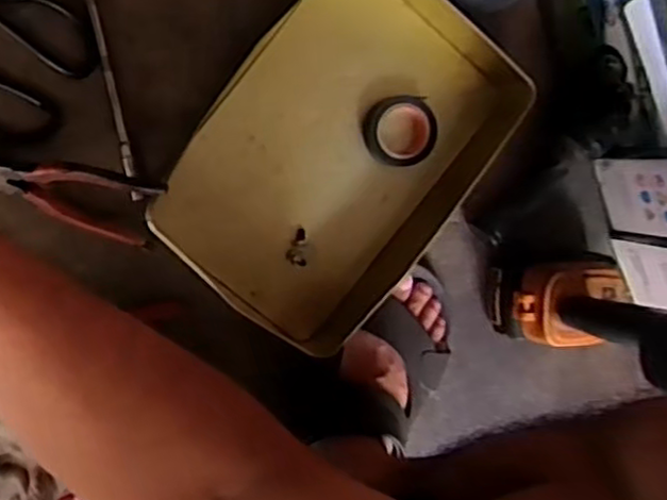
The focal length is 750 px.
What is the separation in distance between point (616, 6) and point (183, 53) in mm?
372

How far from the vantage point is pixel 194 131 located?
25.44 inches

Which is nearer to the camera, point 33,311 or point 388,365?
point 33,311

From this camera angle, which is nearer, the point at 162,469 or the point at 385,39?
the point at 162,469

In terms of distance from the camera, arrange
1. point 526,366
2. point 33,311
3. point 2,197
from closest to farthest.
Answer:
point 33,311
point 2,197
point 526,366

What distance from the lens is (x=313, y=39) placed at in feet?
2.151

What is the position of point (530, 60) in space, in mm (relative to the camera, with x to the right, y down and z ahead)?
(174, -173, 711)

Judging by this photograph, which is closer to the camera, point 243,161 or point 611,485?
point 611,485

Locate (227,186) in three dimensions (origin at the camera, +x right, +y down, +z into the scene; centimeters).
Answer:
(-9.6, -5.7, 66.4)

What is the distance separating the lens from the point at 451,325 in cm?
74.4

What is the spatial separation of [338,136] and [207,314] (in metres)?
0.203

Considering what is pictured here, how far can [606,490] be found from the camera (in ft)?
1.061

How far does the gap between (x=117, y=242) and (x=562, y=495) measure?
1.334 ft

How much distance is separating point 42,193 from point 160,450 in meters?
0.338

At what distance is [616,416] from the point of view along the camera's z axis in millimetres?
359

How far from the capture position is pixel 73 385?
0.328 metres

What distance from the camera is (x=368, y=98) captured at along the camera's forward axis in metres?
0.728

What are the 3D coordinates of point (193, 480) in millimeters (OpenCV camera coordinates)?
(-66, 107, 346)

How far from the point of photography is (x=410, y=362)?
697 mm

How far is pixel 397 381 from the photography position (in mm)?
678

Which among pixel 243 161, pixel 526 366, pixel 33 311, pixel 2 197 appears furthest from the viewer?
pixel 526 366

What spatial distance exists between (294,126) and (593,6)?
294 mm

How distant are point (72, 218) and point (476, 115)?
0.375 meters
